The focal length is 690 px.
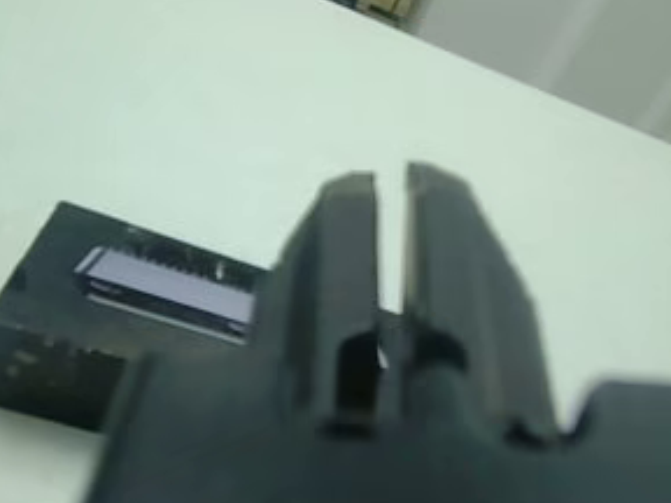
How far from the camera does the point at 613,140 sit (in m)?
0.692

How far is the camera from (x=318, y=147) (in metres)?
0.361

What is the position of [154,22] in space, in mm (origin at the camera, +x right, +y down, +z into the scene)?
(-106, -135, 411)

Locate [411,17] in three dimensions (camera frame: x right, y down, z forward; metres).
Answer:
(0.314, -0.971, 2.817)

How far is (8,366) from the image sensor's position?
15.9 cm

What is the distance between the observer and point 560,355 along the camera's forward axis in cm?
29.0

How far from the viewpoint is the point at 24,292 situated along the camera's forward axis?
0.162 meters

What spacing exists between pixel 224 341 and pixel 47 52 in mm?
214

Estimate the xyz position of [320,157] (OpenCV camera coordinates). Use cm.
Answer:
(-0.8, -4.9, 35.4)

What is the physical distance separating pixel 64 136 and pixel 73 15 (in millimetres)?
132

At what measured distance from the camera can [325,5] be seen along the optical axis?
0.627 m

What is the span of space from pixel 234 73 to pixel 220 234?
0.169 metres

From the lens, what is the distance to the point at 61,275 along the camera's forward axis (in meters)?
0.170

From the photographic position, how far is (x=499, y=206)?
1.322 ft

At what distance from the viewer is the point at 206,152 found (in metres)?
0.309

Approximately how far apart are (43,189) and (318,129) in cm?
17.5
